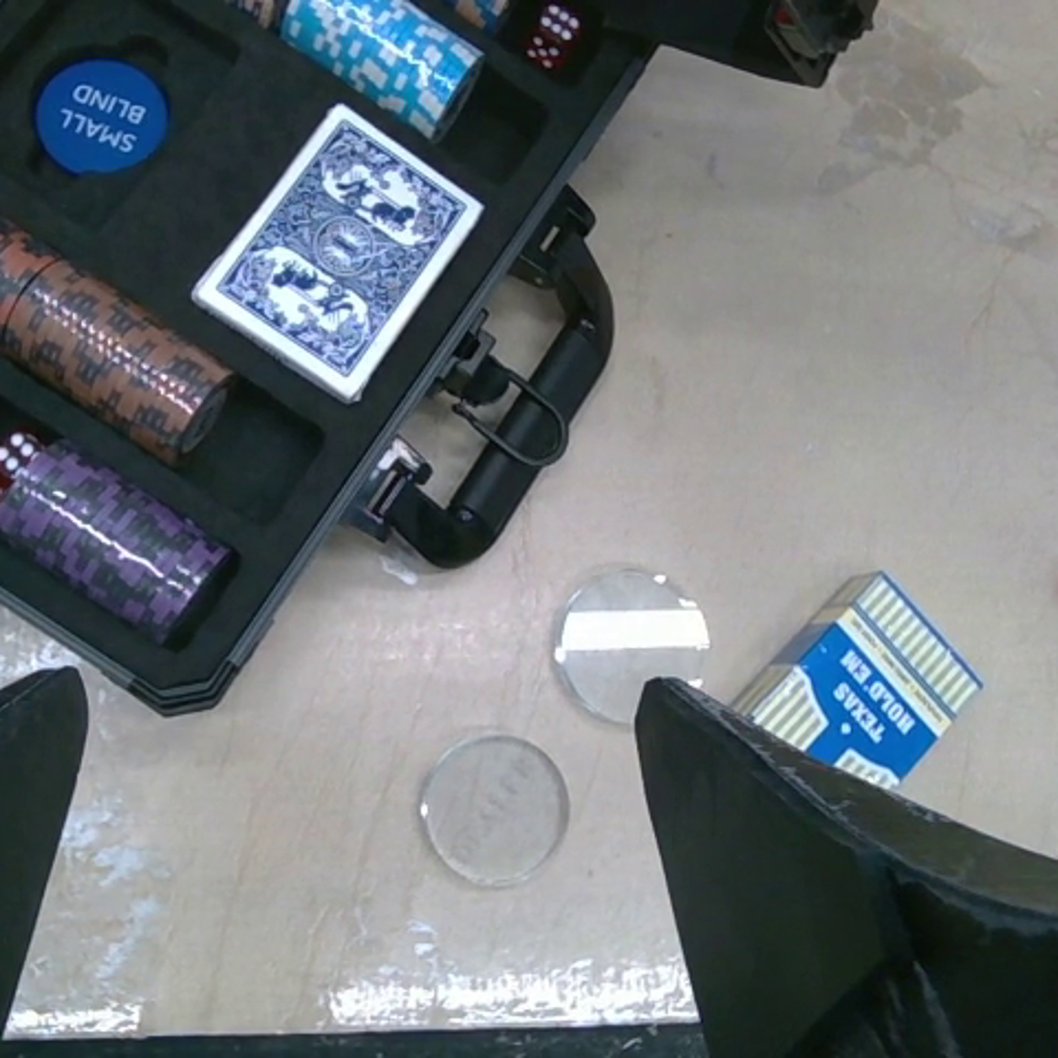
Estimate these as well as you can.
The blue button at (100, 104) has a width of 4.8 cm.
The picture puts the blue button at (100, 104) at a depth of 35.6 cm.
